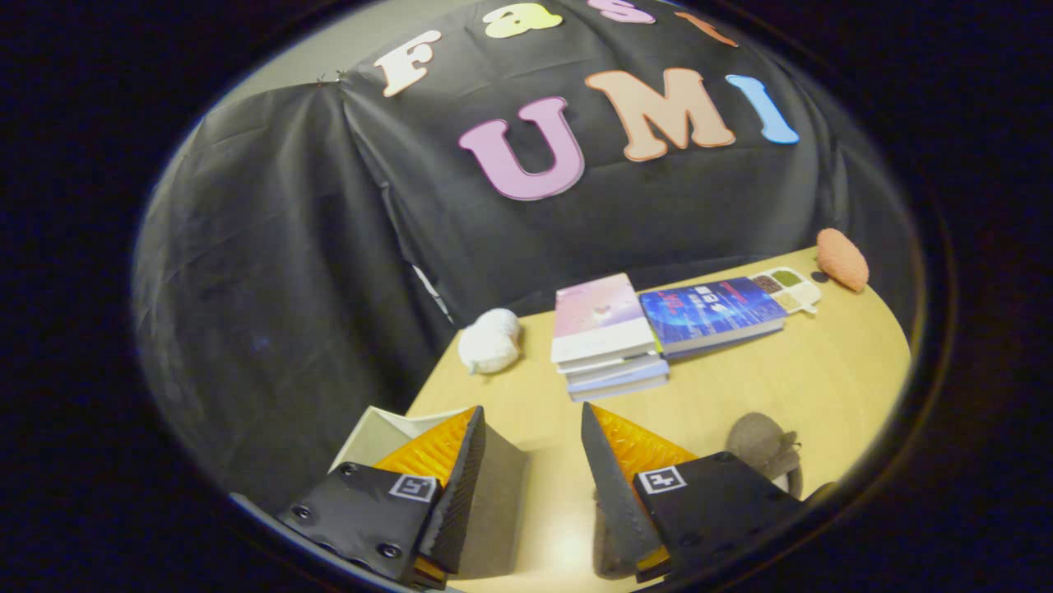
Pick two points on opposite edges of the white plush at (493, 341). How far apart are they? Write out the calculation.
True size ≈ 12.3 cm
Endpoints: (459, 341), (517, 341)
Apparent size = 517 - 459 = 58 px
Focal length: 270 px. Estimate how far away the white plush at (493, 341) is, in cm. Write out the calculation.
Distance = focal length × true size / apparent size = 270 × 12.3 / 58 = 57.3 cm
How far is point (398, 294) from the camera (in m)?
0.738
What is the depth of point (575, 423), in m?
0.384
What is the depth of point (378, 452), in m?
0.291
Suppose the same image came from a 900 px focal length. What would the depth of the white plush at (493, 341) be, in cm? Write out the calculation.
Distance = focal length × true size / apparent size = 900 × 12.3 / 58 = 190.9 cm
